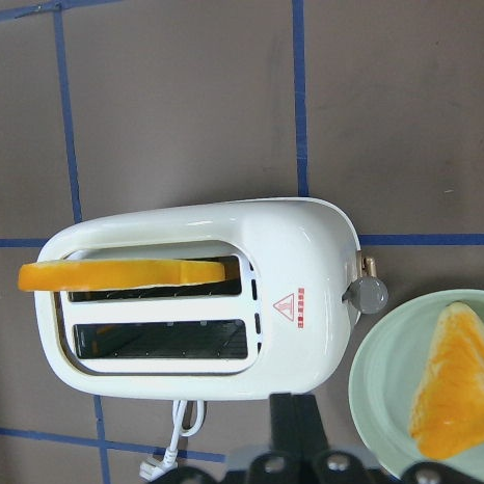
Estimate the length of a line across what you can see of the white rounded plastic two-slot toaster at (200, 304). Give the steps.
True size ≈ 24.5 cm
Edges: (37, 321), (384, 286)
Size in the image = √((384 − 37)² + (321 − 286)²) = 349 px
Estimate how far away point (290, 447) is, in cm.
12.4
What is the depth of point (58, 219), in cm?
52.5
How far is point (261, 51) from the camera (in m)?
0.436
